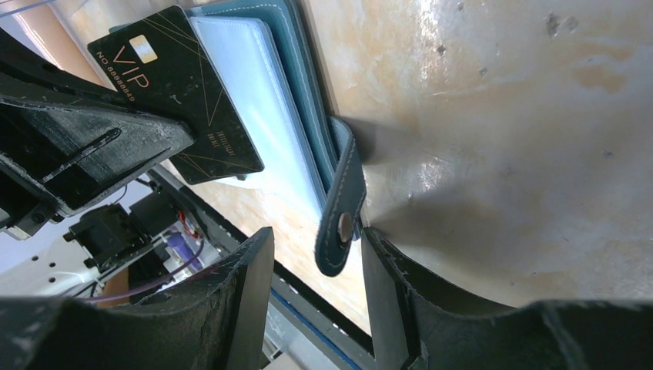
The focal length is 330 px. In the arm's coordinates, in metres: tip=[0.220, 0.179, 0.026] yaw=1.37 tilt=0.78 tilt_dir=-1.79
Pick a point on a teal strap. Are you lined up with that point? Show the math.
Teal strap: at (339, 223)
Spot straight below the gripper: (341, 213)
Offset right in the picture ~ 0.022 m
Offset up in the picture ~ 0.039 m, after correcting for the viewing angle (in raw pixels, the point is below the landing spot)
Picture right, in the arm's axes = (cos(yaw), sin(yaw)) = (cos(1.37), sin(1.37)) = (0.199, 0.980)
Picture up, in the arm's axes = (-sin(yaw), cos(yaw)) = (-0.980, 0.199)
Move = offset right * picture right + offset up * picture up = 0.022 * (0.199, 0.980) + 0.039 * (-0.980, 0.199) = (-0.034, 0.029) m
New position = tip + move = (0.220, 0.179) + (-0.034, 0.029) = (0.186, 0.208) m
Length of the move = sqrt((-0.034)**2 + 0.029**2) = 0.045 m
Lined up (within 0.02 m)? 0.045 >= 0.02, so no
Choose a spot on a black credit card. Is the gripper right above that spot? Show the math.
Black credit card: at (185, 92)
Spot straight below the gripper: (341, 213)
Offset right in the picture ~ -0.088 m
Offset up in the picture ~ 0.033 m
Picture right, in the arm's axes = (cos(yaw), sin(yaw)) = (cos(1.37), sin(1.37)) = (0.199, 0.980)
Picture up, in the arm's axes = (-sin(yaw), cos(yaw)) = (-0.980, 0.199)
Move = offset right * picture right + offset up * picture up = -0.088 * (0.199, 0.980) + 0.033 * (-0.980, 0.199) = (-0.050, -0.080) m
New position = tip + move = (0.220, 0.179) + (-0.050, -0.080) = (0.170, 0.099) m
Length of the move = sqrt((-0.050)**2 + (-0.080)**2) = 0.094 m
Lined up (within 0.02 m)? 0.094 >= 0.02, so no
